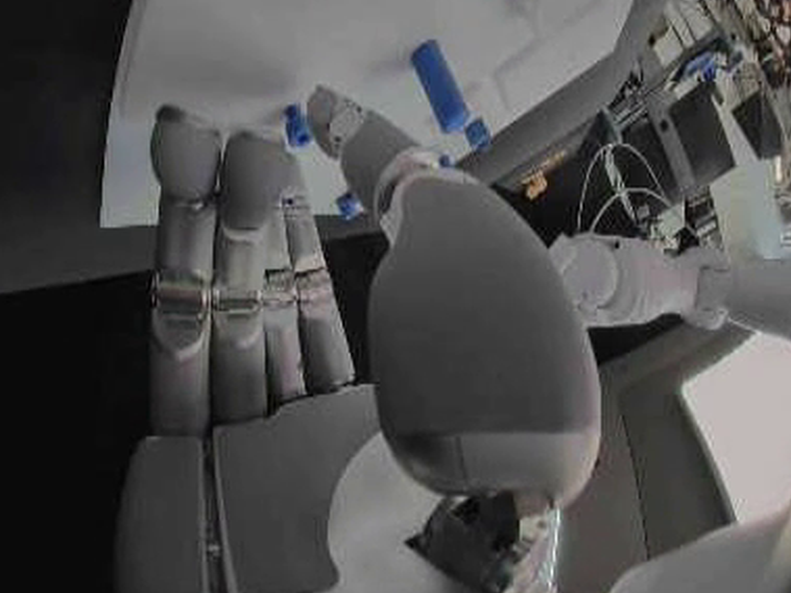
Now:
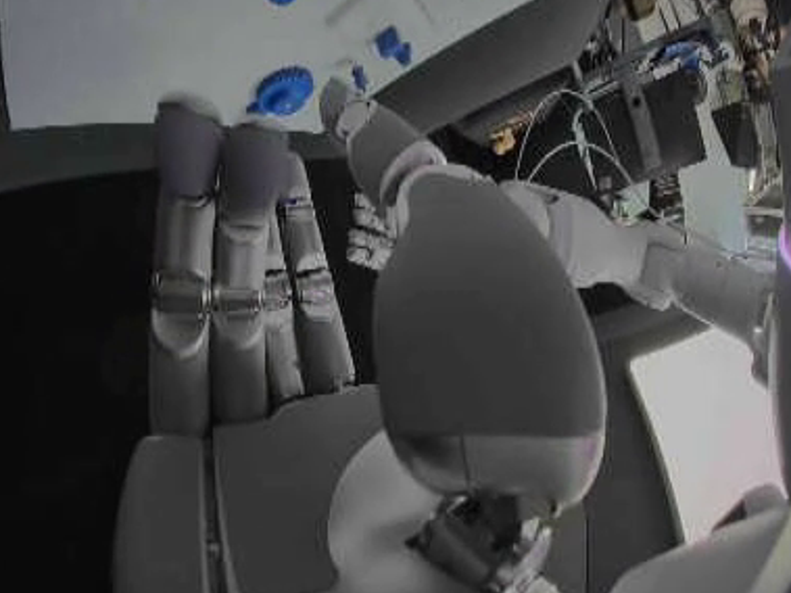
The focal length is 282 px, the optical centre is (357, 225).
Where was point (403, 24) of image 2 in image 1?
[488, 113]
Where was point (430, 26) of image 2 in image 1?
[506, 110]
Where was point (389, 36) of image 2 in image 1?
[476, 126]
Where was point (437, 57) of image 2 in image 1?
[502, 132]
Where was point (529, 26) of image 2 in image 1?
[577, 90]
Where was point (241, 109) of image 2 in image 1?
[334, 200]
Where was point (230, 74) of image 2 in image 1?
[337, 171]
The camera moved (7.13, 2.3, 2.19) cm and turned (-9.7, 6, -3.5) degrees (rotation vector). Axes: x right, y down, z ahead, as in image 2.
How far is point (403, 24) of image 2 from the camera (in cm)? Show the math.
Same point in image 1: (488, 113)
Lens distortion: too large to triangulate
Depth by eye ~ 24.6 cm
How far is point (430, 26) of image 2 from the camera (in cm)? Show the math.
Same point in image 1: (506, 110)
Lens distortion: too large to triangulate
Depth by eye ~ 26.4 cm
